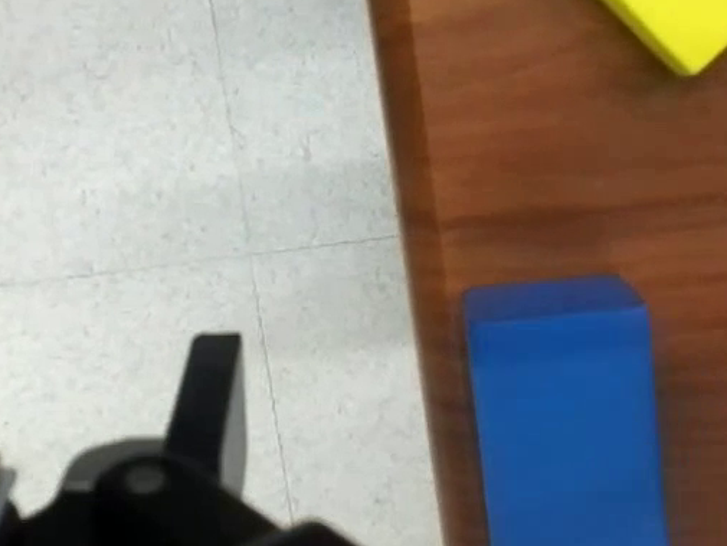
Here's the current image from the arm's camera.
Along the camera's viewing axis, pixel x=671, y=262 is 0.188 meters out.
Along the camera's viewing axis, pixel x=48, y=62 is 0.940 meters out.
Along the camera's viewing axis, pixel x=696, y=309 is 0.189 meters out.
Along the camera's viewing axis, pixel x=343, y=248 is 0.944 meters out.
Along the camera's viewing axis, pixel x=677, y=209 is 0.187 meters out.
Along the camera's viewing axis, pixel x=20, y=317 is 0.984 meters out.
